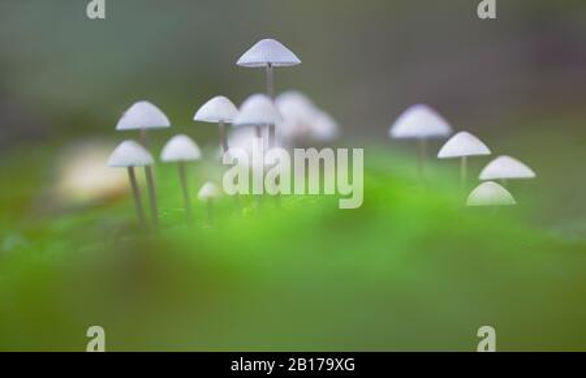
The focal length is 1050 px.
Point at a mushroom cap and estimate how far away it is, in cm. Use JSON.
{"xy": [419, 124], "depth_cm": 22.5}
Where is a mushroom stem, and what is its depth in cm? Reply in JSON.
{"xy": [272, 97], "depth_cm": 21.4}
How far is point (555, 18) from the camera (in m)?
0.275
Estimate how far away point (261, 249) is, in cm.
20.6
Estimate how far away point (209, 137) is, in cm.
28.0
